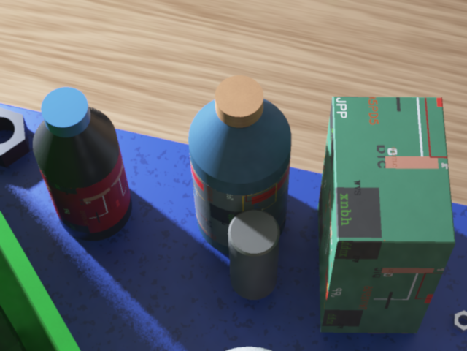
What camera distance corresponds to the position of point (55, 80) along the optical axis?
62.25 inches

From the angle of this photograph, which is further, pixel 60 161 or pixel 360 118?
pixel 60 161

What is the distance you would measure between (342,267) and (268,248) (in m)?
0.066

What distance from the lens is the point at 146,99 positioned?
156.3cm

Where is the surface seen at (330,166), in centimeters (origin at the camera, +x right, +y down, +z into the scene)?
(6.2, -0.6, 65.9)

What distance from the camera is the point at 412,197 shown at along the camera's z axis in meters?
0.611

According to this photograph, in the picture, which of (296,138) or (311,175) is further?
(296,138)

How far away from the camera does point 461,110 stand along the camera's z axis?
5.070ft

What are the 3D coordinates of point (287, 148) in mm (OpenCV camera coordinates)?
(35, -18, 673)

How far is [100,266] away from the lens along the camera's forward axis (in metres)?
0.766

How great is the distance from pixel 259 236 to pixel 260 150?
2.51 inches

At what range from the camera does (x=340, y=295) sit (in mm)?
674

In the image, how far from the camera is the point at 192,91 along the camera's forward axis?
1568mm

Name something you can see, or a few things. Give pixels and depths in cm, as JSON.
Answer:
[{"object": "nut", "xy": [456, 322], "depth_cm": 73.4}, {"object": "cylinder", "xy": [253, 254], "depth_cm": 67.9}]

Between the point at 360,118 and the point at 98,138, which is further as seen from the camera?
the point at 98,138

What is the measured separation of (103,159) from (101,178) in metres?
0.017

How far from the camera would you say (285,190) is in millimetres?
717

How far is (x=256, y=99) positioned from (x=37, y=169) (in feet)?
0.798
